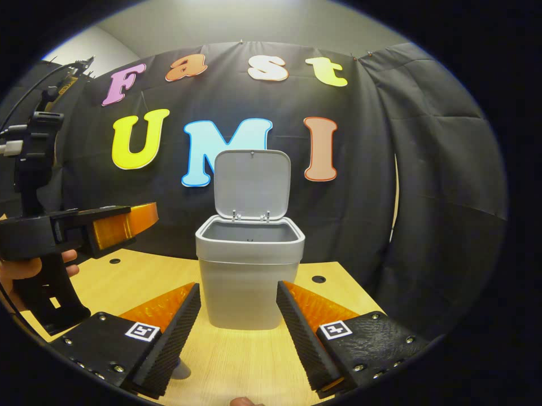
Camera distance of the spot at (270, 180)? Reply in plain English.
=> Around 44.2 centimeters.
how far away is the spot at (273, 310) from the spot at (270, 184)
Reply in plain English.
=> They're about 33.1 centimeters apart.
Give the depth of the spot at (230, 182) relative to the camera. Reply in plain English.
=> That's 43.6 centimeters.
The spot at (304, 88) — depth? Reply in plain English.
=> About 63.3 centimeters.
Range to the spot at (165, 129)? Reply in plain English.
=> About 58.1 centimeters from the camera.
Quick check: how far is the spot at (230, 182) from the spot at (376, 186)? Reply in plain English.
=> 64.0 centimeters or so.
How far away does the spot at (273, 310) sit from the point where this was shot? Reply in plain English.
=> Roughly 30.8 centimeters from the viewpoint.
